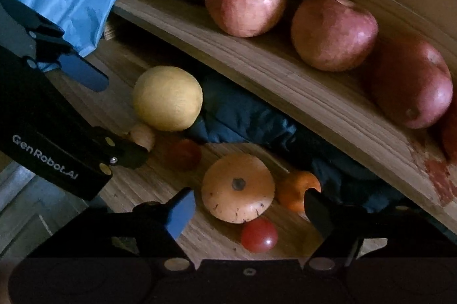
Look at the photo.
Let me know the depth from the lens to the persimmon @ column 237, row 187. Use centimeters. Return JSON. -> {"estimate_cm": 14.6}
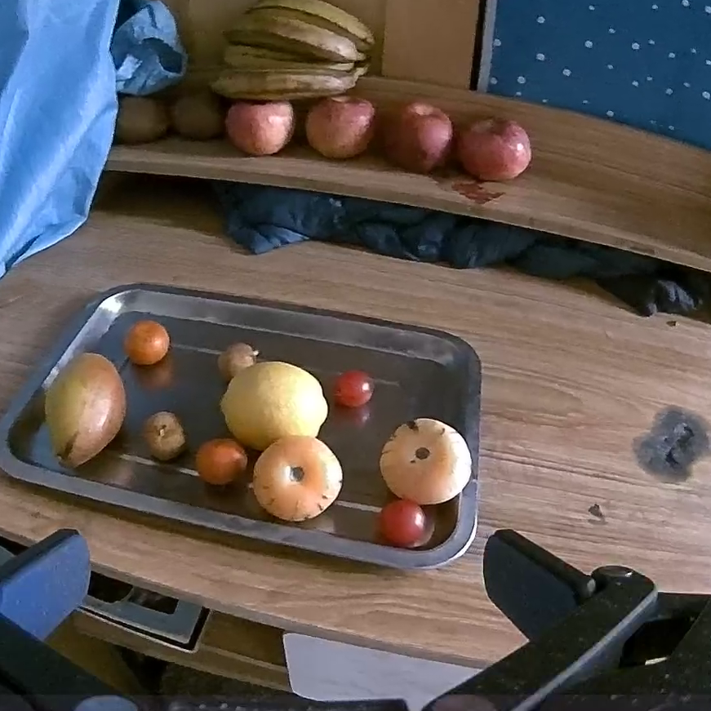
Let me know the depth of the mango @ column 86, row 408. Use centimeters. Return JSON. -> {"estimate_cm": 33.9}
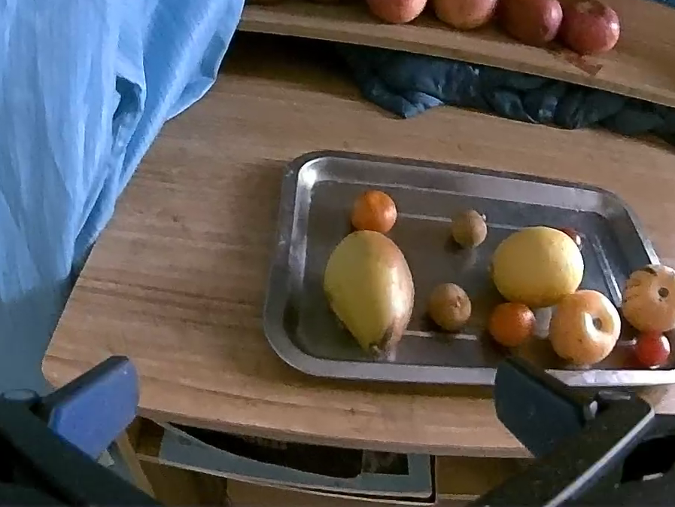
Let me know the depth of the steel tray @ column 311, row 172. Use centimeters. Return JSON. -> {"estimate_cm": 42.1}
